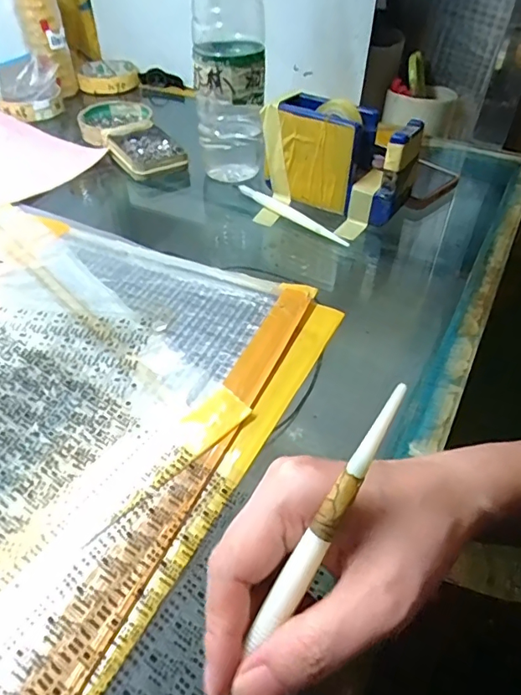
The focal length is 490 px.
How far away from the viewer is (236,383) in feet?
0.981

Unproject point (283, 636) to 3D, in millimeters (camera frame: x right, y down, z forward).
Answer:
(8, 99, 167)

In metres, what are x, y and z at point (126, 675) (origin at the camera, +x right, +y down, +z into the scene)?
(-0.053, 0.130, 0.194)

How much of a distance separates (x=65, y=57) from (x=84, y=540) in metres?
0.673

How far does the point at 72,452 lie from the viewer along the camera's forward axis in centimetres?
26.0

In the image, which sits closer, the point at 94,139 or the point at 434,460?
the point at 434,460

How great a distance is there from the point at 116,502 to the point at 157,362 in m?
0.095

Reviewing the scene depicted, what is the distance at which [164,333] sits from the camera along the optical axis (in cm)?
32.7

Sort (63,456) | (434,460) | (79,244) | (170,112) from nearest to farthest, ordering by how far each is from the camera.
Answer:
(434,460)
(63,456)
(79,244)
(170,112)

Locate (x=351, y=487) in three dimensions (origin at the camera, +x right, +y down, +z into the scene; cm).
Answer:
(3.2, 4.9, 17.2)

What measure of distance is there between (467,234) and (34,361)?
1.814 feet

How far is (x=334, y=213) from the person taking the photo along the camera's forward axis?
1.483 feet

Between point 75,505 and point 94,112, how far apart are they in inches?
20.95

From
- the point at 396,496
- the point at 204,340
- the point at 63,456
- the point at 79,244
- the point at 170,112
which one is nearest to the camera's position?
the point at 396,496

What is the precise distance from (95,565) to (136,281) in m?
0.212

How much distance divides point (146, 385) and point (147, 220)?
61.5 cm

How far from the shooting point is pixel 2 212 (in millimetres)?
437

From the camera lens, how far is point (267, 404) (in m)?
0.284

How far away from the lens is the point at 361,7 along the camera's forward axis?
0.526 metres

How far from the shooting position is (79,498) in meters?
0.241

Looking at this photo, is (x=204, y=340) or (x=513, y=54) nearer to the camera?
(x=204, y=340)

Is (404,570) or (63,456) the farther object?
(63,456)

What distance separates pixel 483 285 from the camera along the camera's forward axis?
0.384 m
